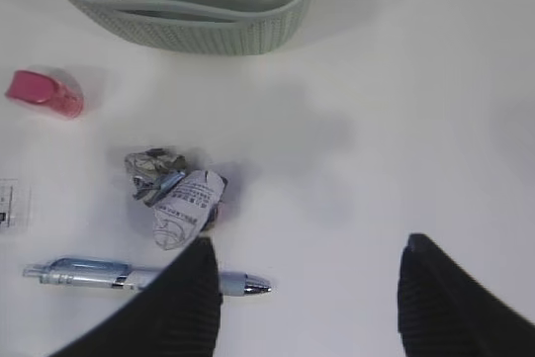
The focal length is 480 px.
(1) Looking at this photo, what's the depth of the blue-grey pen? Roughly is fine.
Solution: It's 12 in away.
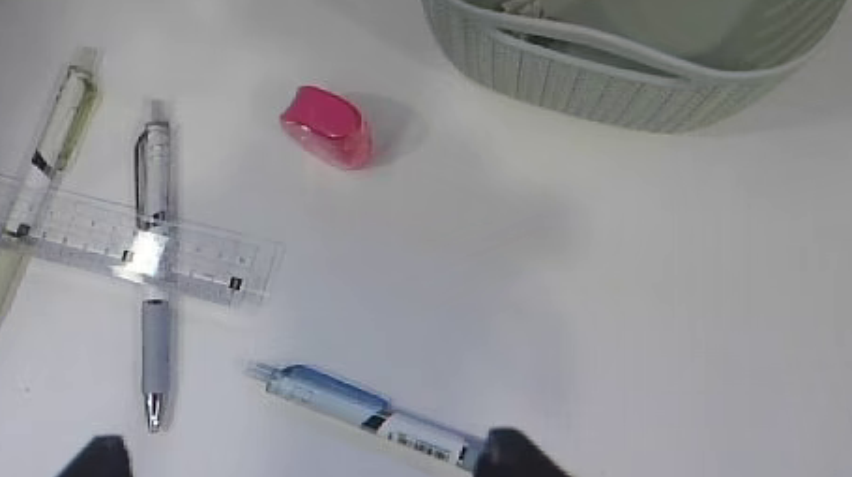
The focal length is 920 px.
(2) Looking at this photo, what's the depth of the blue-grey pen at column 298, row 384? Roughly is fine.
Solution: It's 15 in away.
